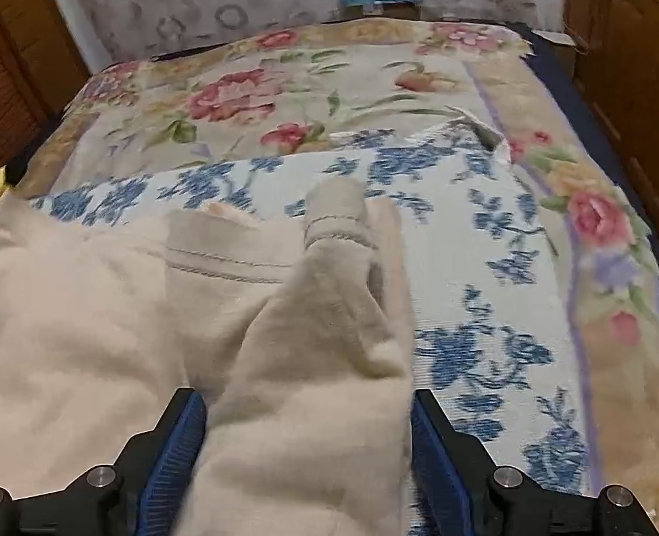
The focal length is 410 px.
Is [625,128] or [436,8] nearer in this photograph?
[625,128]

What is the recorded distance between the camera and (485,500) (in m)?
0.070

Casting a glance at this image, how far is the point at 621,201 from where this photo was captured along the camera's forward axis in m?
0.556

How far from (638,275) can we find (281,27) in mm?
1784

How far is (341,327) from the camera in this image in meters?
0.126

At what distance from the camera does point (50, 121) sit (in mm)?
1094

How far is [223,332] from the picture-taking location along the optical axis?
0.462ft

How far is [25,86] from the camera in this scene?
3.211ft

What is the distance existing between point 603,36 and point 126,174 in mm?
1688

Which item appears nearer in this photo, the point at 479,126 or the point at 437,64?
the point at 479,126

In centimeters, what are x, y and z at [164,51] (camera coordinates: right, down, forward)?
(-82.7, -114.4, 177.7)

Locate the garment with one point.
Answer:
[94,319]

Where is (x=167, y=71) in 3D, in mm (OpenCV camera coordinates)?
(-509, -645, 1134)

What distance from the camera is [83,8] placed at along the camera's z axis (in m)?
1.536

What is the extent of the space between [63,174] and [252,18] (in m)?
1.276

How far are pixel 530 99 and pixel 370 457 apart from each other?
88.5 centimetres

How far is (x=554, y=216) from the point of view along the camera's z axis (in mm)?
545
